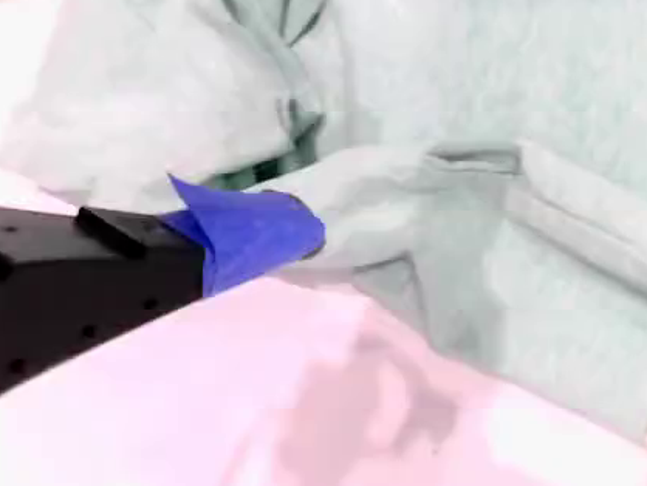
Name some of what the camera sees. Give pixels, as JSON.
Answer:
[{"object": "tshirt", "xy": [587, 92]}]

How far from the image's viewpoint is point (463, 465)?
0.154 metres

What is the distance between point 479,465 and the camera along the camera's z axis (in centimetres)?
15.2

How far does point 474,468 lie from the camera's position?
152mm

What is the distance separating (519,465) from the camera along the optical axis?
0.479ft

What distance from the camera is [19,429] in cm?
26.8

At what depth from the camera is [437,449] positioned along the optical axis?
6.22 inches

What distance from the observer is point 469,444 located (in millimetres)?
153
